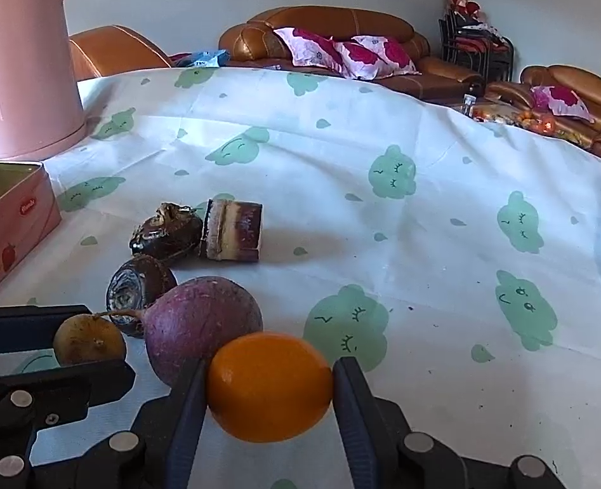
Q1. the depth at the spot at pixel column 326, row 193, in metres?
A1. 0.301 metres.

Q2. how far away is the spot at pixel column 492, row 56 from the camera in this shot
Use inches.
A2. It's about 124.9 inches away.

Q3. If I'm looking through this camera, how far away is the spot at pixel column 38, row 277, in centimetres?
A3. 20.6 centimetres or so.

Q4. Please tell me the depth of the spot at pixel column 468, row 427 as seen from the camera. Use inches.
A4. About 5.8 inches from the camera.

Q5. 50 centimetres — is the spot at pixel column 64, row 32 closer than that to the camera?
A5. Yep.

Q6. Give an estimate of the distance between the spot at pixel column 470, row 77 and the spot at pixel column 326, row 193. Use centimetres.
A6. ~336.4 centimetres

